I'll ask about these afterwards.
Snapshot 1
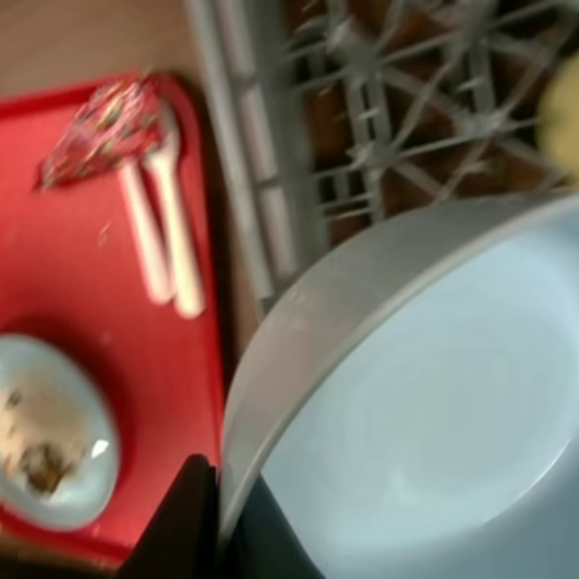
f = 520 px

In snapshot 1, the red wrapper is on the left.
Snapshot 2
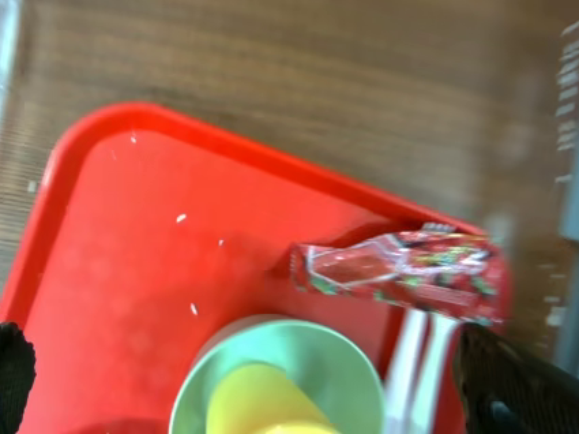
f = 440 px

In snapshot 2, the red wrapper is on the right.
